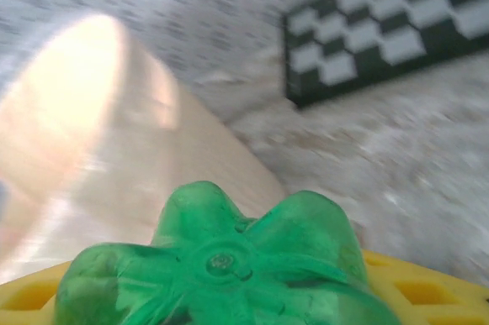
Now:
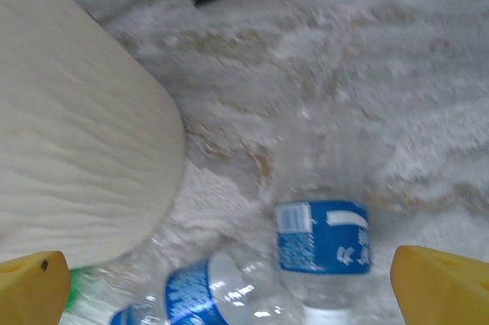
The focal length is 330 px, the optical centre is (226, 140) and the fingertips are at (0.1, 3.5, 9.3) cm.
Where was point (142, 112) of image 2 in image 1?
[265, 197]
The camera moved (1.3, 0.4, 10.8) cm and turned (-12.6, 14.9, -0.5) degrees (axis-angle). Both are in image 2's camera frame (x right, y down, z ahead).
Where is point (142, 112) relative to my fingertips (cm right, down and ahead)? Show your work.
Same point in image 1: (265, 197)
Lens distortion: small
Without the rotation = (265, 197) rotated by (12.6, -14.9, 0.5) degrees = (178, 123)
Parallax in x = 178 - 142 = 36 px
Pixels from centre = 178 - 226 = -48 px
Depth = (focal length * move right - pixels from centre * move ahead) / parallax = (330 * 1.3 - (-48) * 10.8) / 36 = (429 - (-518.4)) / 36 = 947.4 / 36 = 26.3 cm
Right of the camera = (x - centre x) * depth / focal length = (142 - 226) * 26.3 / 330 = -6.7 cm
Down from the camera = (y - centre y) * depth / focal length = (112 - 140) * 26.3 / 330 = -2.2 cm
From the fingertips = (right, down, depth) - fingertips = (-6.7, -2.2, 26.3) - (0.1, 3.5, 9.3) = (-6.8, -5.7, 17.0) cm
Would closing now pinch that exact spot? no
